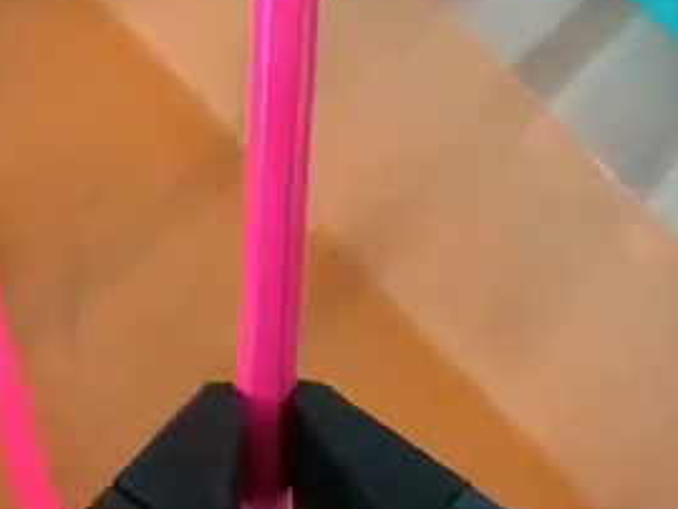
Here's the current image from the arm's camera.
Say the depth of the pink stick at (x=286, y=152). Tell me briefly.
Around 0.095 m.
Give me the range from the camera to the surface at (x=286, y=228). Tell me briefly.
Maybe 0.096 m.
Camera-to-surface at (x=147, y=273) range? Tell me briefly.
Around 0.197 m.
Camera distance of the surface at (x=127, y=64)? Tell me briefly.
About 0.220 m from the camera.
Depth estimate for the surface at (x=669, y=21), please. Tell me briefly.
About 0.333 m from the camera.
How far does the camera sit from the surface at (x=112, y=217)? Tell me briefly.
Estimated at 0.199 m.
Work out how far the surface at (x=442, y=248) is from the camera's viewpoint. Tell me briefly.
0.238 m.
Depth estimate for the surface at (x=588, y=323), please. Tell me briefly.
Looks like 0.230 m.
